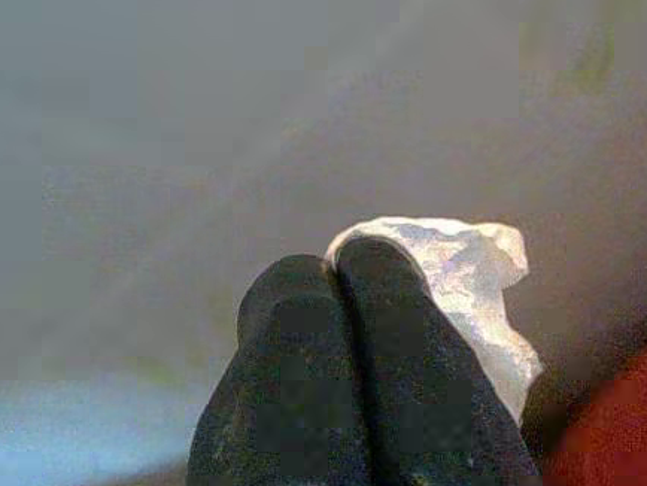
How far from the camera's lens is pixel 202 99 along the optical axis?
0.186m

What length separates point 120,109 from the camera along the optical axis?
0.184 meters

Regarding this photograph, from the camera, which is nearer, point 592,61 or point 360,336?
point 360,336

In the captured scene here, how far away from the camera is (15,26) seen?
154 millimetres

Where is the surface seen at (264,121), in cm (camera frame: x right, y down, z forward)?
(-2.0, -4.0, 20.0)

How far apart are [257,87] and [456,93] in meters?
0.069

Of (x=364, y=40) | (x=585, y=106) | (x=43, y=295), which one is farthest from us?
(x=43, y=295)

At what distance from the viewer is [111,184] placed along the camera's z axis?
21.2 cm

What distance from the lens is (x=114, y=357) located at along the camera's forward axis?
0.340 m

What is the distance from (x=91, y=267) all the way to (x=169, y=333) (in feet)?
0.260

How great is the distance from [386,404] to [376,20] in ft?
0.458

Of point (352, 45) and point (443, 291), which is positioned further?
point (352, 45)

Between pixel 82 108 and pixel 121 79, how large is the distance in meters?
0.016

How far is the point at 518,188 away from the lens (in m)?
0.265

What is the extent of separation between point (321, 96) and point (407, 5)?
0.131ft

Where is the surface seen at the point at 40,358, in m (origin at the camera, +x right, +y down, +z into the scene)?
(-0.153, 0.062, 0.327)

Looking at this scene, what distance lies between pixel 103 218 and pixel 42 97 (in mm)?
63

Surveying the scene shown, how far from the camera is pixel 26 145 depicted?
189 mm

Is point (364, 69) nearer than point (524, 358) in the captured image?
No

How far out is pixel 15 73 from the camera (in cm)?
16.6

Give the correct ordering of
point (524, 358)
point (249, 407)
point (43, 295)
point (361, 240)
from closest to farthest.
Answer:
point (249, 407)
point (361, 240)
point (524, 358)
point (43, 295)

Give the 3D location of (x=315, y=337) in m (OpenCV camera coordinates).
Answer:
(-0.001, 0.010, 0.066)

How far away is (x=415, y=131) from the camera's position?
8.61 inches
